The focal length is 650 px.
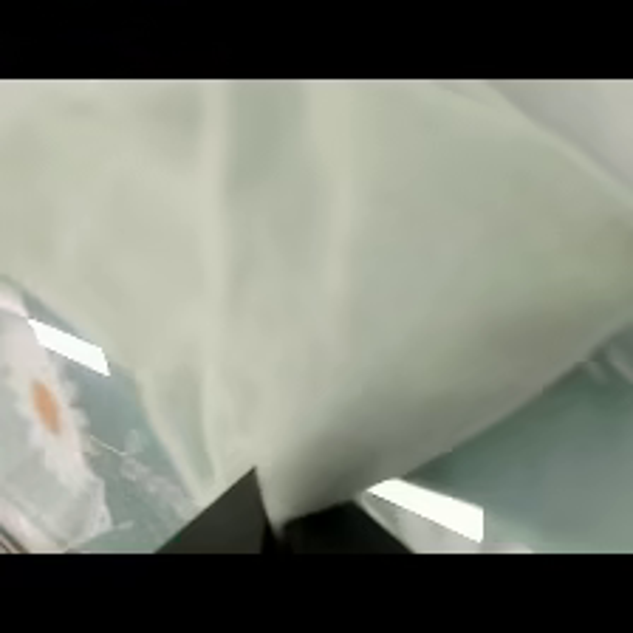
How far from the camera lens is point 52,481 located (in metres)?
0.50

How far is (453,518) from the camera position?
0.658 ft
